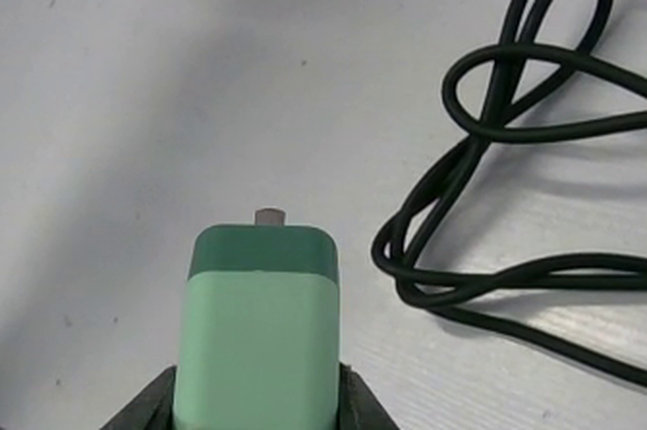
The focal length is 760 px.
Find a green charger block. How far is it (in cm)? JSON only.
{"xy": [257, 388], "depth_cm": 11.8}
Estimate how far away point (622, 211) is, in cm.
32.3
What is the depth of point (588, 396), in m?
0.311
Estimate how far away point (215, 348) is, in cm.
12.2
